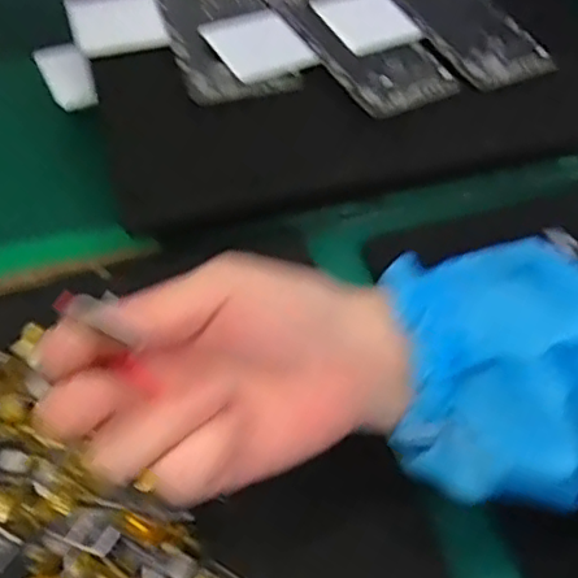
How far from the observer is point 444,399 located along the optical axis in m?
0.27

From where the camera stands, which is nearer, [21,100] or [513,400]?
[513,400]

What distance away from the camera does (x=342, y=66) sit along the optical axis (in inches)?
18.73

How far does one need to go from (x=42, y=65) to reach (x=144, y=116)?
0.09 m

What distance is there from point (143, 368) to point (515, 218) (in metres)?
0.30

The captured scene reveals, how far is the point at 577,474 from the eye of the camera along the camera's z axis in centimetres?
27.5

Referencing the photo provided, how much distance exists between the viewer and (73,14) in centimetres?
49.6

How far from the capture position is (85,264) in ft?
1.46

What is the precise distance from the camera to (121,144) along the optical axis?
460 mm

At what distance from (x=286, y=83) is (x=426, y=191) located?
113mm

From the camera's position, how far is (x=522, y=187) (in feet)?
1.61

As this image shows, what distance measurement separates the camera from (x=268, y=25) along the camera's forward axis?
495 millimetres

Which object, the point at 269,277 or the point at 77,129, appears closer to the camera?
the point at 269,277

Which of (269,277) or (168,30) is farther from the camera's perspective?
(168,30)

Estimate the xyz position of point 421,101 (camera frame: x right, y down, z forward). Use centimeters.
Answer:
(8.4, -11.9, 46.8)

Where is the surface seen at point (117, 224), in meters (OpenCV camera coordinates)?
(-0.100, -0.038, 0.444)

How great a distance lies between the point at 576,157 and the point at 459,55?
106mm

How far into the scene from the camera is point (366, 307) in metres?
0.27

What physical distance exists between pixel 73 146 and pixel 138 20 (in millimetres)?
101

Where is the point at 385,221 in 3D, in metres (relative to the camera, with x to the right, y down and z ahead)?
(0.061, -0.043, 0.475)

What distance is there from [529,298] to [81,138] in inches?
11.95
